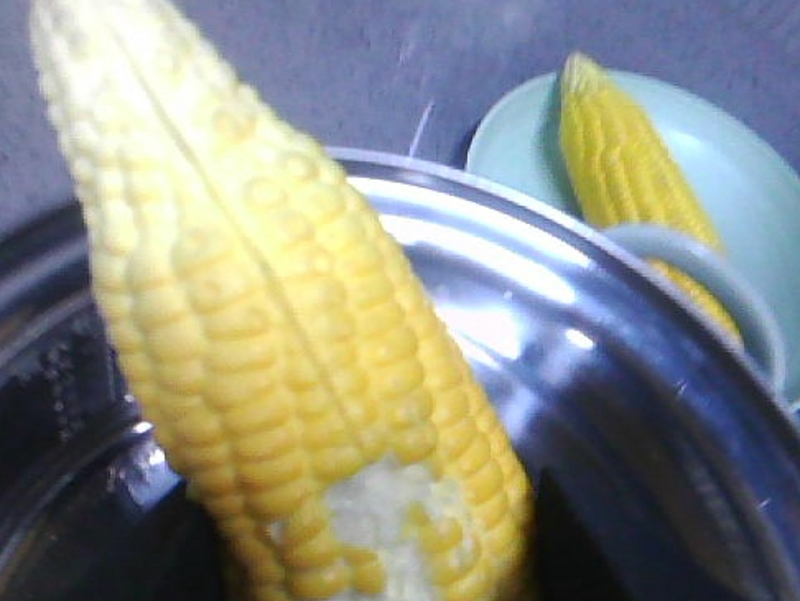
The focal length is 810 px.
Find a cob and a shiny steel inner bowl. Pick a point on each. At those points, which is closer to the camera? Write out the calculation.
Cob: pixel (295, 371), depth ≈ 9.6 cm
Shiny steel inner bowl: pixel (10, 438), depth ≈ 18.4 cm
Compare the depths: 9.6 < 18.4
Closer to the camera: cob
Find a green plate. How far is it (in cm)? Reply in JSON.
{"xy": [782, 244], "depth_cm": 41.4}
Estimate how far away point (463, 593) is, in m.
0.083
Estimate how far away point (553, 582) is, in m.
0.103
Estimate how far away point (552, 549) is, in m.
0.104
